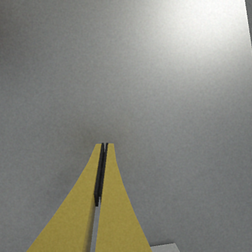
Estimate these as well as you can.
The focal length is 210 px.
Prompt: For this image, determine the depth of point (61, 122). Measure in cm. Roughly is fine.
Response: 13 cm

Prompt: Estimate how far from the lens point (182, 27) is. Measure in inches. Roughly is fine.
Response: 5 in

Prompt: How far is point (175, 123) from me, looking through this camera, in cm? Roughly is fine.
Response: 14 cm

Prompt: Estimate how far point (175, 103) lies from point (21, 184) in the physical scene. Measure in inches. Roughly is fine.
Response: 4 in

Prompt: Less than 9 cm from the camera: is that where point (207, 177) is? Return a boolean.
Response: false

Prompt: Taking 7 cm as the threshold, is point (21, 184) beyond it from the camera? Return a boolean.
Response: true

